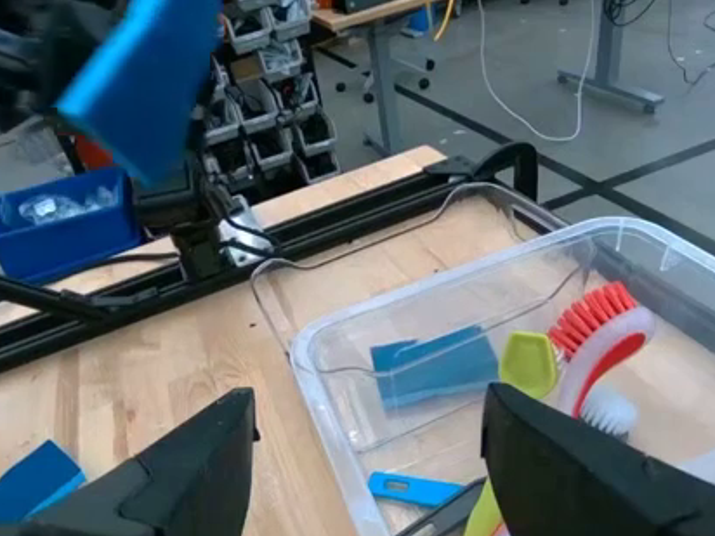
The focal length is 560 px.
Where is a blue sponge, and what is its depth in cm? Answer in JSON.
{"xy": [42, 479], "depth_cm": 49.6}
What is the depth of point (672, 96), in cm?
272.6
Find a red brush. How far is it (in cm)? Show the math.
Location: (603, 332)
Endpoints: (559, 317), (613, 366)
Span in pixels = sqrt((613 - 559)**2 + (366 - 317)**2) = 73 px
Real span ~ 4.7 cm
Distance from the camera = focal length * real span / span in pixels = 560 * 4.7 / 73 = 36.1 cm
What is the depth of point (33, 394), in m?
0.611
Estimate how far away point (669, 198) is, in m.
2.082
